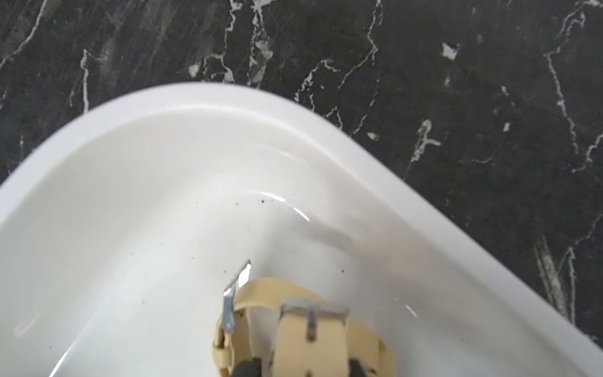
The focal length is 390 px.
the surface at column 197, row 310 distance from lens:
14.3 cm
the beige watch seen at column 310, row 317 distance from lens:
8.5 cm
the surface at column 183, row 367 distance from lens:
14.2 cm
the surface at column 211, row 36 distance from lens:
15.2 cm
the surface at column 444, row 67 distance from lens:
15.0 cm
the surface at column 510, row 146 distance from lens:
14.8 cm
